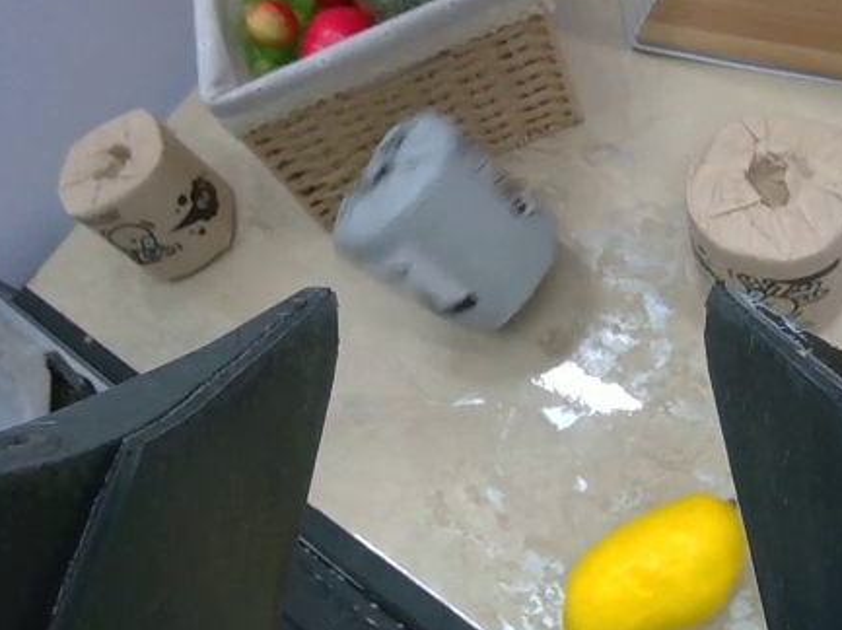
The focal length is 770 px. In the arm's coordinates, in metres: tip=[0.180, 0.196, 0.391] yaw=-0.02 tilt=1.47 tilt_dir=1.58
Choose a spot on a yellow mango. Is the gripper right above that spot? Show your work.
Yellow mango: at (662, 572)
Where the gripper would land: (691, 565)
Offset right in the image ≈ -0.016 m
Offset up in the image ≈ -0.002 m
Image right, in the arm's axes = (cos(yaw), sin(yaw)) = (cos(-0.02), sin(-0.02)) = (1.000, -0.020)
Image up, in the arm's axes = (-sin(yaw), cos(yaw)) = (0.020, 1.000)
Move = offset right × image right + offset up × image up = -0.016 × (1.000, -0.020) + (-0.002) × (0.020, 1.000) = (-0.016, -0.002) m
Target = tip + move = (0.180, 0.196) + (-0.016, -0.002) = (0.164, 0.194) m
Distance to move = √((-0.016)² + (-0.002)²) = 0.016 m
Lined up (within 0.02 m)? 0.016 < 0.02, so yes
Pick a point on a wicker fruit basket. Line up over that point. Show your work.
Wicker fruit basket: at (473, 53)
Where the gripper would land: (691, 565)
Offset right in the image ≈ -0.109 m
Offset up in the image ≈ 0.336 m
Image right, in the arm's axes = (cos(yaw), sin(yaw)) = (cos(-0.02), sin(-0.02)) = (1.000, -0.020)
Image up, in the arm's axes = (-sin(yaw), cos(yaw)) = (0.020, 1.000)
Move = offset right × image right + offset up × image up = -0.109 × (1.000, -0.020) + 0.336 × (0.020, 1.000) = (-0.102, 0.338) m
Target = tip + move = (0.180, 0.196) + (-0.102, 0.338) = (0.078, 0.534) m
Distance to move = √((-0.102)² + 0.338²) = 0.353 m
Lined up to begin with (within 0.02 m)? 0.353 ≥ 0.02, so no
